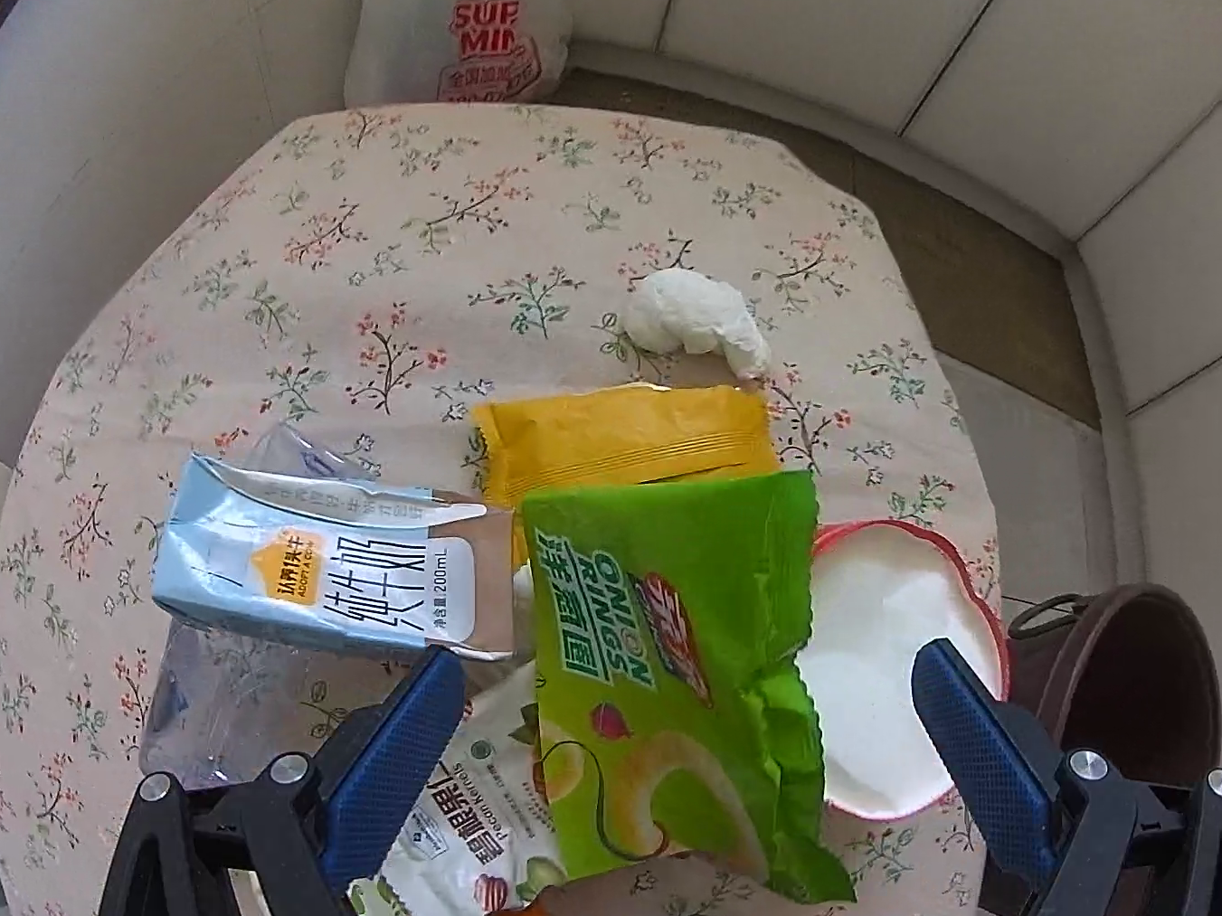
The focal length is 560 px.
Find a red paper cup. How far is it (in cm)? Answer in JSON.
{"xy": [890, 667], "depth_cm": 15.3}
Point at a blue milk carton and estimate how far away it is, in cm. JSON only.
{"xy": [329, 572], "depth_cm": 14.3}
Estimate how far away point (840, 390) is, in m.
0.283
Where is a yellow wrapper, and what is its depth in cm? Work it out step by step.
Location: (628, 441)
Endpoints: (485, 457), (769, 420)
Size in pixels = sqrt((769 - 485)^2 + (457 - 420)^2) = 286 px
Real size: about 12.4 cm
Depth = focal length * real size / size in pixels = 560 * 12.4 / 286 = 24.3 cm
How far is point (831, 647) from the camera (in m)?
0.151
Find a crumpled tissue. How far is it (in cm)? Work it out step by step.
Location: (696, 319)
Endpoints: (629, 299), (765, 340)
Size in pixels = sqrt((765 - 629)^2 + (340 - 299)^2) = 142 px
Real size: about 7.0 cm
Depth = focal length * real size / size in pixels = 560 * 7.0 / 142 = 27.6 cm
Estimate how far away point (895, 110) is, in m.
0.668
